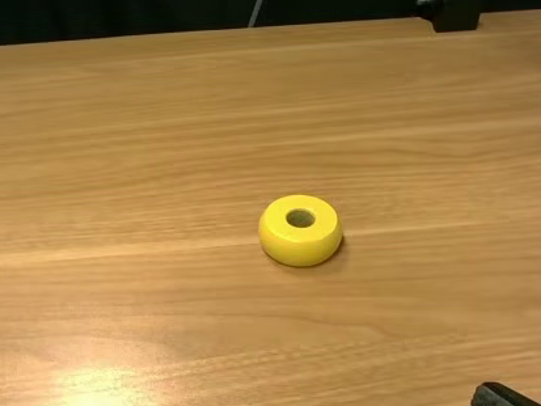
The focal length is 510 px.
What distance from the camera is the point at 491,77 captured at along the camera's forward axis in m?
0.492

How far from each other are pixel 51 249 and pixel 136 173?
0.293ft

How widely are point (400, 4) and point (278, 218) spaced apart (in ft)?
1.726

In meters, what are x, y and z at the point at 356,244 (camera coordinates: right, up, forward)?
(0.051, -0.025, 0.313)

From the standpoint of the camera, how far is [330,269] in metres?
0.296

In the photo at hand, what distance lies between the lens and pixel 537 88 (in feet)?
1.561

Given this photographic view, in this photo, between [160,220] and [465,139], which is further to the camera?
[465,139]

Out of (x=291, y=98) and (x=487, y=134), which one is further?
(x=291, y=98)

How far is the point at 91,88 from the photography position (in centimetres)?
47.2

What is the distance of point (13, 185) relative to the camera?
35.4 cm

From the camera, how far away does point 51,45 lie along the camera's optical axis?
554 millimetres

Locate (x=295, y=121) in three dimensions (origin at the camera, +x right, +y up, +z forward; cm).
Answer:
(1.9, 6.6, 42.6)

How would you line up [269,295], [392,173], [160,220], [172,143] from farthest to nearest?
[172,143]
[392,173]
[160,220]
[269,295]

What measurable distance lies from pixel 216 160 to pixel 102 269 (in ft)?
0.421

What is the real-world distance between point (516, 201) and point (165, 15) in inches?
20.96

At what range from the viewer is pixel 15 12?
67.3cm

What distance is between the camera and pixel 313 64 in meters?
0.513

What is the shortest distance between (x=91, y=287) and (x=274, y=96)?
25.3 cm

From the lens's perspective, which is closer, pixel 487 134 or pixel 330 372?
pixel 330 372

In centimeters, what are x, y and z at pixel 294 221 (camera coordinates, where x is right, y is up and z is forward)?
(1.3, -1.2, 30.7)

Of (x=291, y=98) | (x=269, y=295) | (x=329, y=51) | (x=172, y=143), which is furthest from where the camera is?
(x=329, y=51)

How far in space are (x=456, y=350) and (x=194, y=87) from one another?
326mm

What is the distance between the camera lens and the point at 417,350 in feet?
0.831
